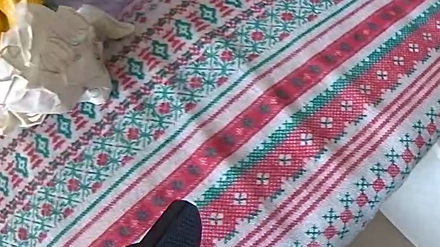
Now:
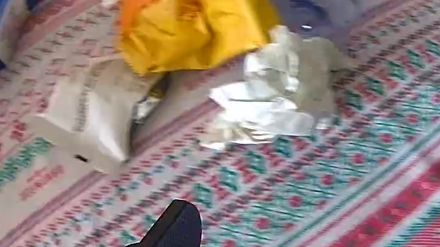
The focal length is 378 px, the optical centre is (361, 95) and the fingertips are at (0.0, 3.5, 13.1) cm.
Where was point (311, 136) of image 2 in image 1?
[90, 112]
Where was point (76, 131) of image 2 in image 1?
out of view
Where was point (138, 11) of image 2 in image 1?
out of view
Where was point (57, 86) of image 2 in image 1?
out of view
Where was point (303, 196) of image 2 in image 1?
[79, 179]
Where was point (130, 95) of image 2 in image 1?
out of view
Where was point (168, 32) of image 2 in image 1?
out of view
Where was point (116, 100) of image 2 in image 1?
out of view
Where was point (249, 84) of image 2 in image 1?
out of view
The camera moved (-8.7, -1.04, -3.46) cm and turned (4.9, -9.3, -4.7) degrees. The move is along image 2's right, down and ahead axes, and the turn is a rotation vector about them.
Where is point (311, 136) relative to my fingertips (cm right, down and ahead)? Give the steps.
Same point in image 1: (90, 112)
Lens distortion: too large to triangulate
Depth ~ 21.6 cm
Right of the camera = (x - centre x) * depth / focal length = (311 - 361) * 21.6 / 378 = -2.9 cm
Down from the camera = (y - centre y) * depth / focal length = (136 - 95) * 21.6 / 378 = 2.3 cm
From the fingertips = (right, down, depth) - fingertips = (-2.9, 2.3, 21.6) - (0.0, 3.5, 13.1) = (-2.9, -1.2, 8.5) cm
If I closed now, would that point be between the fingertips? no
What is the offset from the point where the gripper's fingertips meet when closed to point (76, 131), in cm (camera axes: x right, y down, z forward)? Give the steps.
Same point in image 1: out of view, so can't triangulate
Depth ~ 17.4 cm
Right of the camera ~ -16.7 cm
Down from the camera ~ 2.1 cm
From the fingertips = (right, down, depth) - fingertips = (-16.7, 2.1, 17.4) - (0.0, 3.5, 13.1) = (-16.7, -1.4, 4.3) cm
If I closed now, would that point be between the fingertips? no
